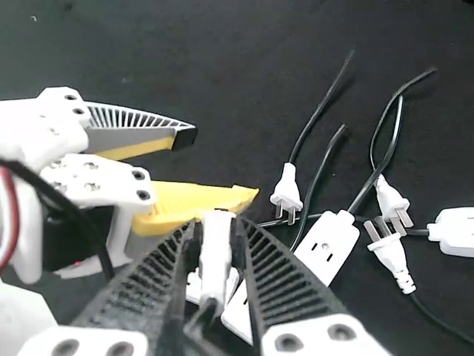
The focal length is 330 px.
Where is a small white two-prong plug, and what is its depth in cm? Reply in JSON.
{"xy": [394, 205], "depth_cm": 24.2}
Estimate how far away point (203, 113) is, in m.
0.300
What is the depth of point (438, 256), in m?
0.237
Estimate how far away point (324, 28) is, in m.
0.330
